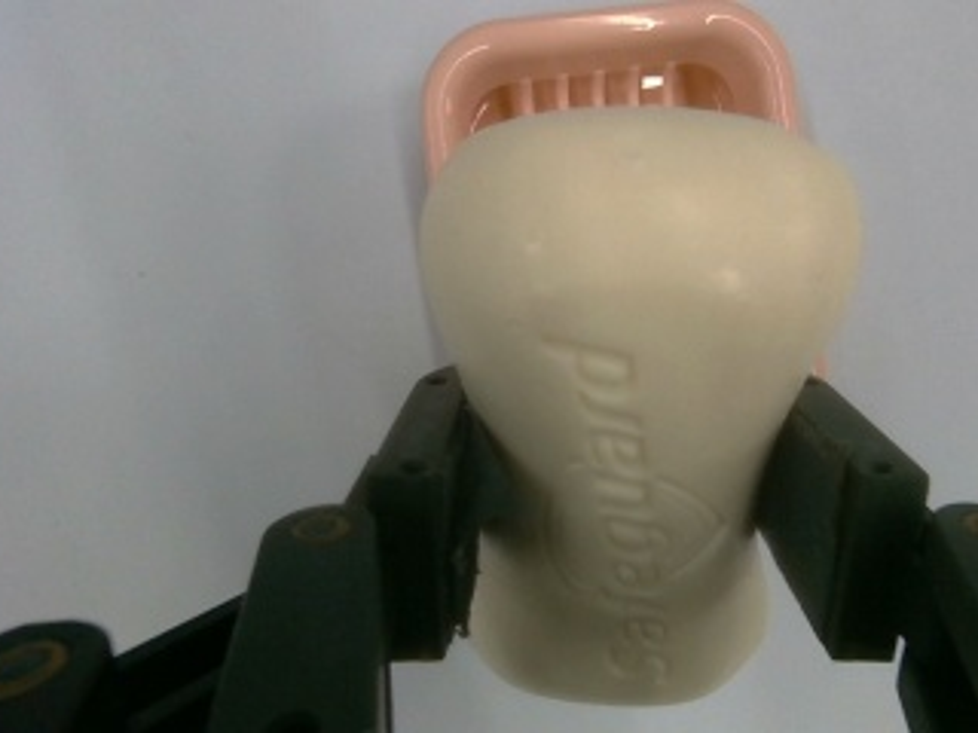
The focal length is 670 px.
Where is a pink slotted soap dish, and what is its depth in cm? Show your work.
Pixel: (609, 71)
Edge pixels: (423, 107), (787, 59)
Size in pixels = √((787 − 423)² + (107 − 59)²) = 367 px
Real size ≈ 8.9 cm
Depth = focal length × real size / size in pixels = 670 × 8.9 / 367 = 16.2 cm
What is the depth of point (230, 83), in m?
0.165
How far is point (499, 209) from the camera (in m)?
0.075
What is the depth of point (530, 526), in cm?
8.8
